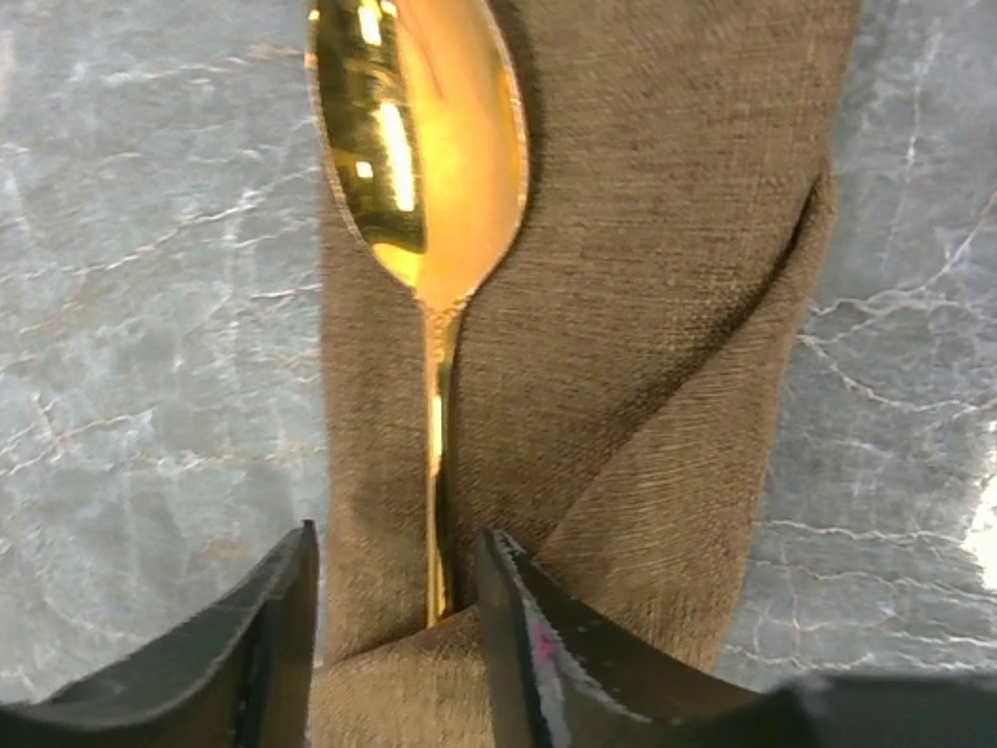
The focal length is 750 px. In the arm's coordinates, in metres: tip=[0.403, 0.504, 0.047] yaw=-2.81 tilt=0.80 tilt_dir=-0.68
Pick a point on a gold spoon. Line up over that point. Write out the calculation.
Gold spoon: pixel (421, 120)
Where the gripper would land: (404, 540)
Gap right in the picture ≈ 0.009 m
Gap up in the picture ≈ 0.078 m
Picture right, in the arm's axes = (cos(yaw), sin(yaw)) = (cos(-2.81), sin(-2.81)) = (-0.946, -0.326)
Picture up, in the arm's axes = (-sin(yaw), cos(yaw)) = (0.326, -0.946)
Move = gap right * picture right + gap up * picture up = 0.009 * (-0.946, -0.326) + 0.078 * (0.326, -0.946) = (0.017, -0.077) m
Target = tip + move = (0.403, 0.504) + (0.017, -0.077) = (0.420, 0.427) m
Distance to move = sqrt(0.017^2 + (-0.077)^2) = 0.079 m
Already lined up (within 0.02 m)? 0.079 >= 0.02, so no
